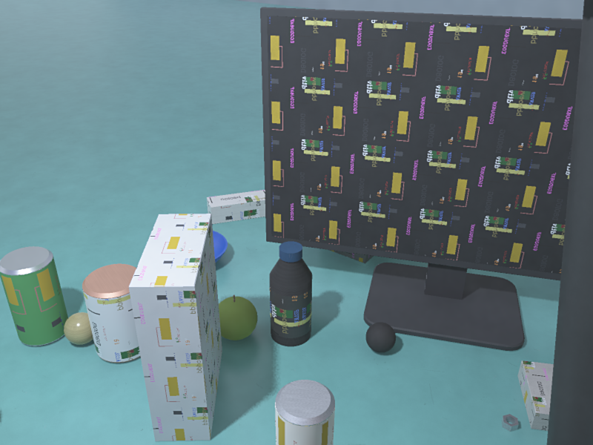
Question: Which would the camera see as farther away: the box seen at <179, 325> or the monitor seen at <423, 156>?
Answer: The monitor

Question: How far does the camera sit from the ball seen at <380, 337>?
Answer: 710 millimetres

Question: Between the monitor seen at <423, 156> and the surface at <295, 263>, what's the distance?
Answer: 220 millimetres

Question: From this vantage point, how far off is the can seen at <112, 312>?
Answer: 670 millimetres

